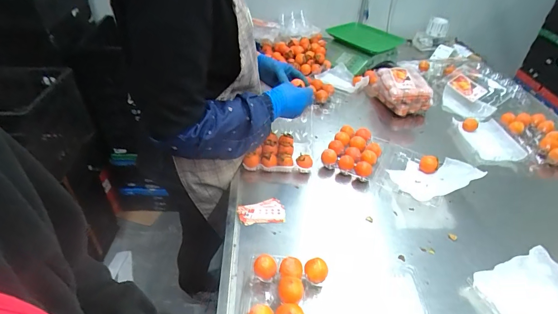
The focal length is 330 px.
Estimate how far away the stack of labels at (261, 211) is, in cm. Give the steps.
Edge pixels: (237, 213), (285, 209)
Real size ≈ 10.9 cm
Size in pixels = √((285 − 237)² + (213 − 209)²) = 48 px
Distance from the camera = focal length × real size / size in pixels = 330 × 10.9 / 48 = 74.9 cm
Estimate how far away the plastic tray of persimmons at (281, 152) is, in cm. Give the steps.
Edge pixels: (243, 159), (313, 161)
Real size ≈ 19.1 cm
Size in pixels = √((313 − 243)² + (161 − 159)²) = 70 px
Distance from the camera = focal length × real size / size in pixels = 330 × 19.1 / 70 = 90.0 cm
